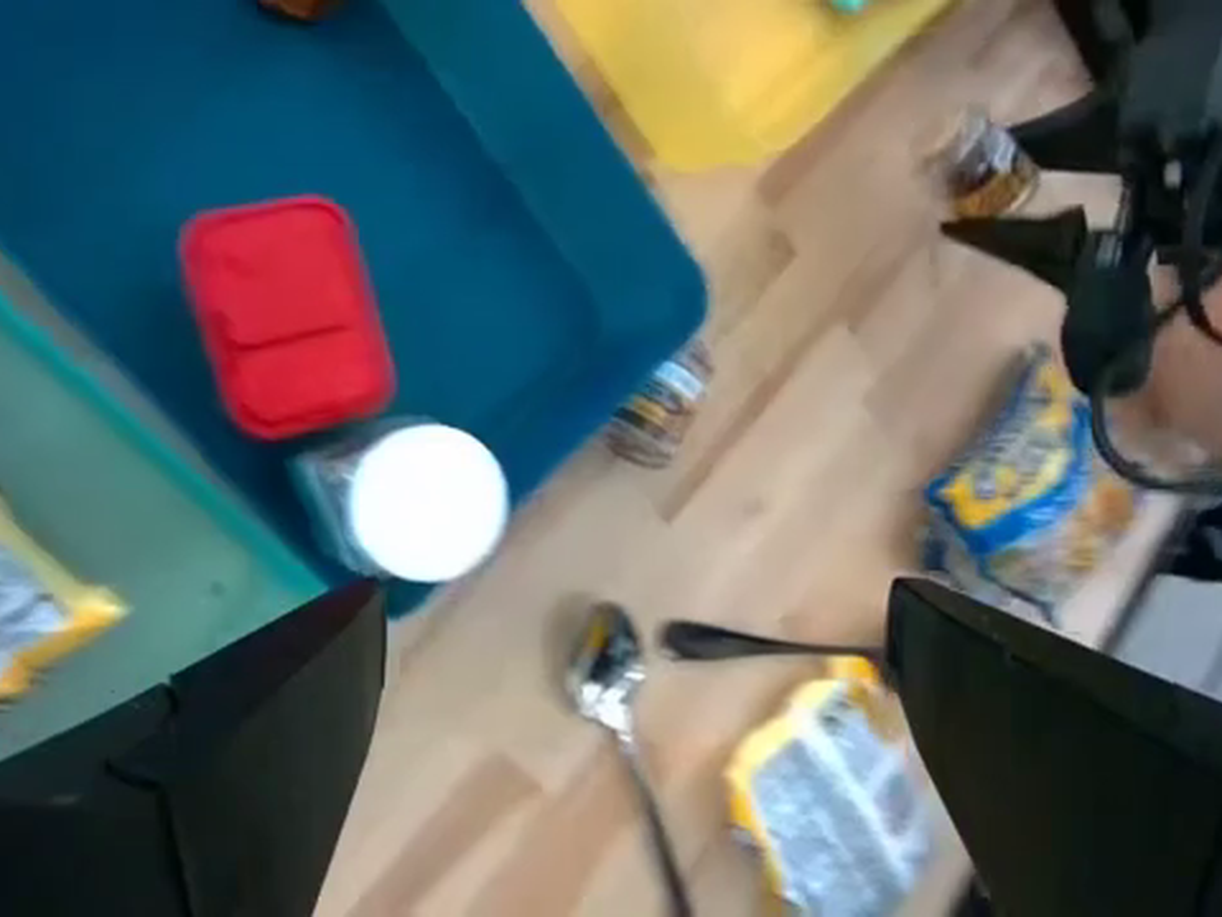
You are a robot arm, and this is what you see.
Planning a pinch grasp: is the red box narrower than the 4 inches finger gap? yes
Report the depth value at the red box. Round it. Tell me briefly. Roughly 9 inches.
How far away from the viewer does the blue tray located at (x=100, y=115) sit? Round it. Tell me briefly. Approximately 11 inches.
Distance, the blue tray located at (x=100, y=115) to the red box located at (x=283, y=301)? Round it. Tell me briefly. About 5 inches.
